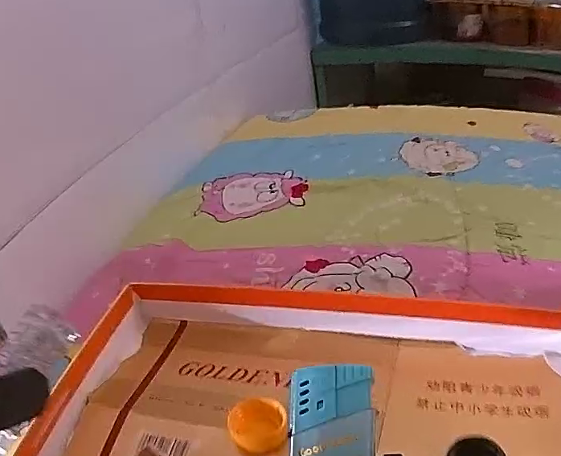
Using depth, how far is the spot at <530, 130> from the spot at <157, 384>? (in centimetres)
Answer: 53.4
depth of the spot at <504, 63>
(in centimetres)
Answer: 98.2
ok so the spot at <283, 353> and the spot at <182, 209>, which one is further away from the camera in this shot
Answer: spot at <182, 209>
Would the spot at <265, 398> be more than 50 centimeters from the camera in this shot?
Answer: Nope
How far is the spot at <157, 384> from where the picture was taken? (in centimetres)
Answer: 28.7
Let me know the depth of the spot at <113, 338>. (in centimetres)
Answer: 31.4
